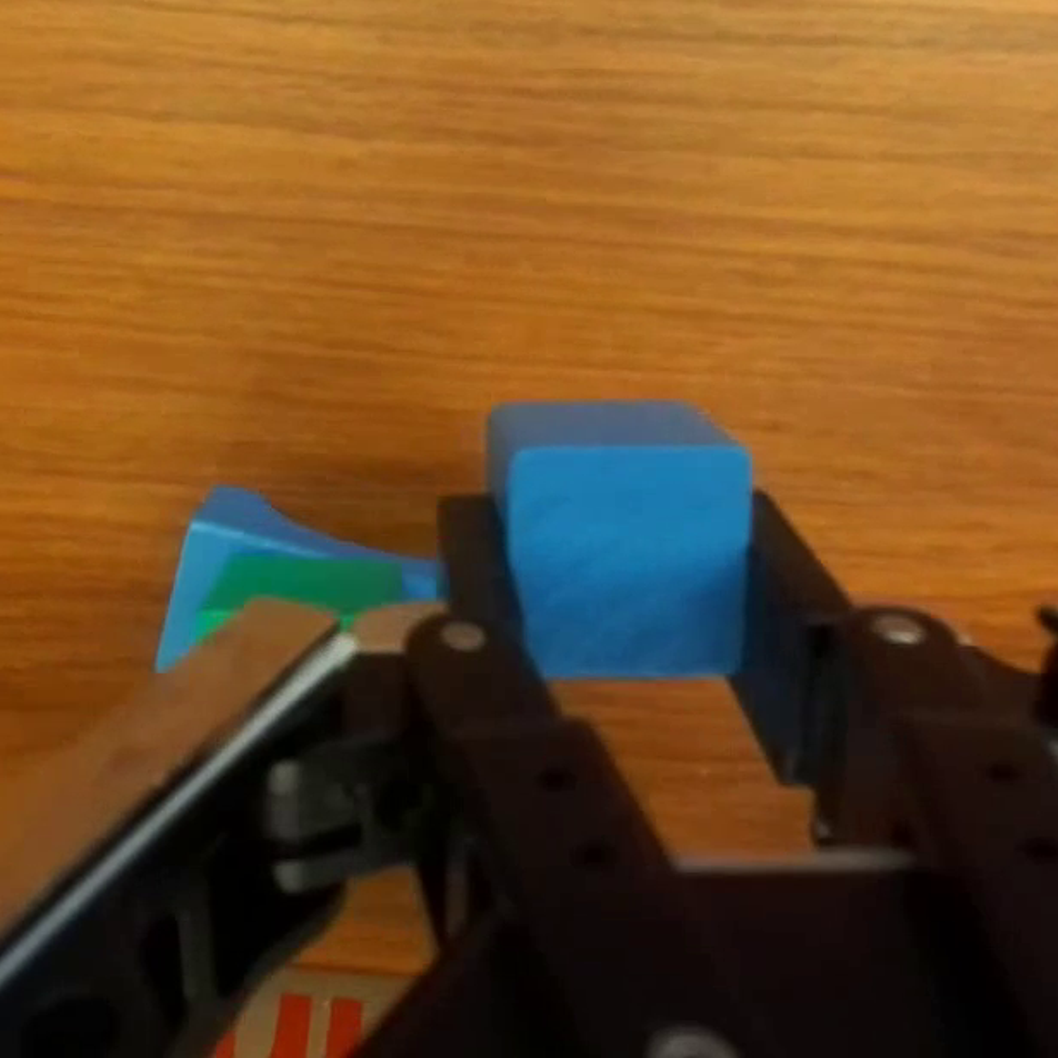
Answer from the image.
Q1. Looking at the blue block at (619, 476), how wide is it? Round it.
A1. Around 3 centimetres.

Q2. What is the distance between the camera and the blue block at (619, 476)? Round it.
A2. Around 16 centimetres.

